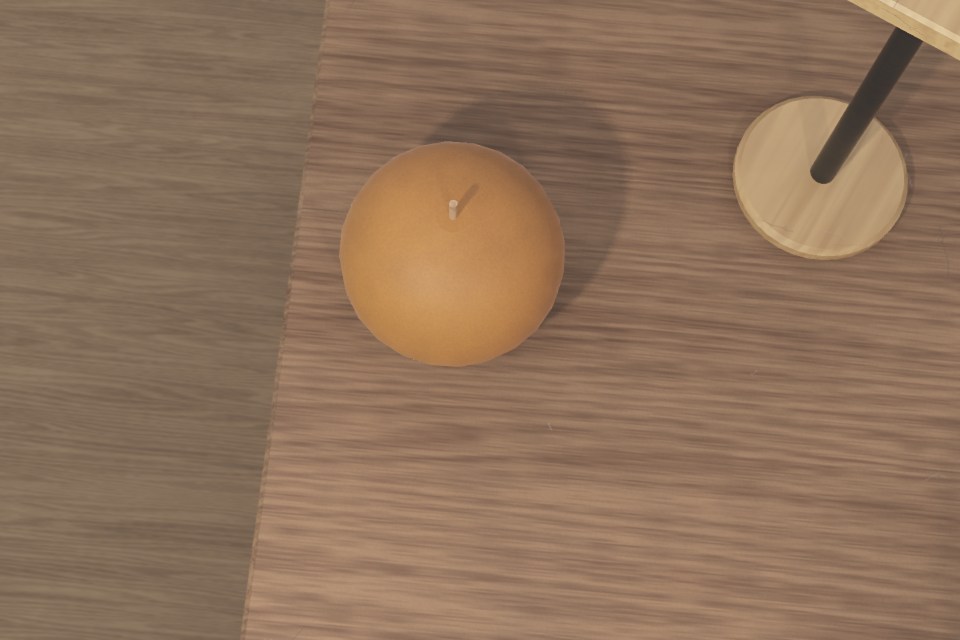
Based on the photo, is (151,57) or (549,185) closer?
(549,185)

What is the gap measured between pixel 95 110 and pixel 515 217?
2.861 ft

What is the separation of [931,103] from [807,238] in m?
0.077

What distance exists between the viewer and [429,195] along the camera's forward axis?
0.443m

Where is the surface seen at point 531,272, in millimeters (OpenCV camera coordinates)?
(16, -15, 447)

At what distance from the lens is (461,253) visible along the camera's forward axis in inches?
17.25

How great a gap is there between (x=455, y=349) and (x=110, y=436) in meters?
0.758

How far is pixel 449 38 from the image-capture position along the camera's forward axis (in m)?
0.535

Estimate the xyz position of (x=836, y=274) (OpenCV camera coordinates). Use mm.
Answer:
(126, -16, 510)

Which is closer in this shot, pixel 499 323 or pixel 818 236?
pixel 499 323

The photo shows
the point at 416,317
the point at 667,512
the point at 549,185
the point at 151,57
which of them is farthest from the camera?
the point at 151,57

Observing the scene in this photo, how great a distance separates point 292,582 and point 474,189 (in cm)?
14.3

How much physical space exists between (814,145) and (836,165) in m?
0.022

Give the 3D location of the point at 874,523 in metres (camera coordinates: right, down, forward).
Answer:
(0.132, 0.068, 0.483)

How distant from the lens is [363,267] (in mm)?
449

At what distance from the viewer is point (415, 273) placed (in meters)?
0.439

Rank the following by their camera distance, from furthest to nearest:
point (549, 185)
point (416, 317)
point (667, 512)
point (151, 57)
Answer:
1. point (151, 57)
2. point (549, 185)
3. point (667, 512)
4. point (416, 317)

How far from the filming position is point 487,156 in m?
0.457

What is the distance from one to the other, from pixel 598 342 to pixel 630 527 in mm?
65

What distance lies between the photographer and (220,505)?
113.4 cm

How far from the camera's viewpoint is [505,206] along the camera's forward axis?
1.459ft

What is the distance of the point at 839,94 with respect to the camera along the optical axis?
1.744 ft

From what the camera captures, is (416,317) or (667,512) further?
(667,512)
